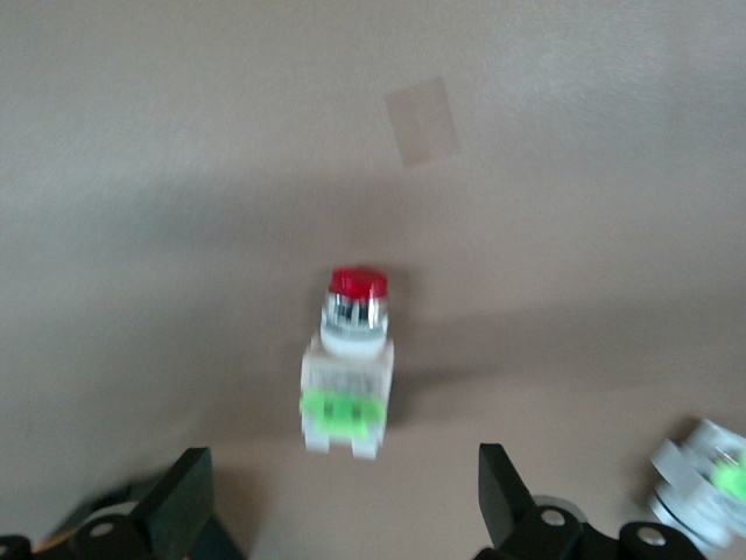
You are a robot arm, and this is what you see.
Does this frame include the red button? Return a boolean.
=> True
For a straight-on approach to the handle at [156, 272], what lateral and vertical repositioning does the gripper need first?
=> This image doesn't seem to have a handle in it.
